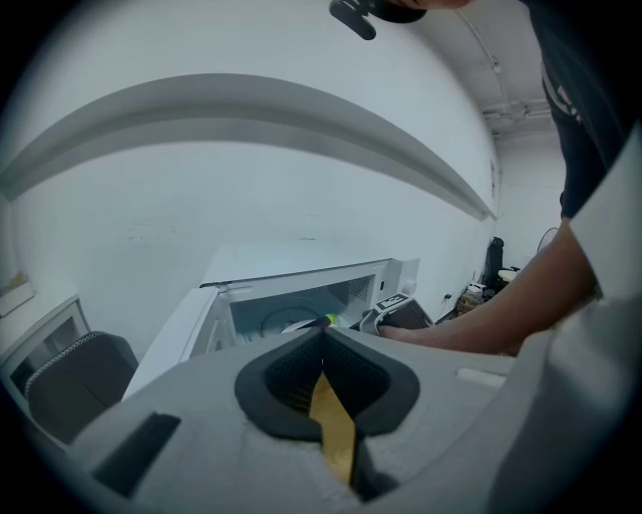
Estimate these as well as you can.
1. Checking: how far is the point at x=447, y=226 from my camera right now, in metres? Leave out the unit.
1.141
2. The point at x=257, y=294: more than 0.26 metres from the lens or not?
nope
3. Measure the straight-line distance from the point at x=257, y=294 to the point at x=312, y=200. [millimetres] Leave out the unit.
479
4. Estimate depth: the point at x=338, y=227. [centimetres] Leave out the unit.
65.9
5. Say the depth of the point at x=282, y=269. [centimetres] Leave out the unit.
22.0
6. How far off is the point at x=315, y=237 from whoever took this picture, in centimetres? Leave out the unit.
62.2
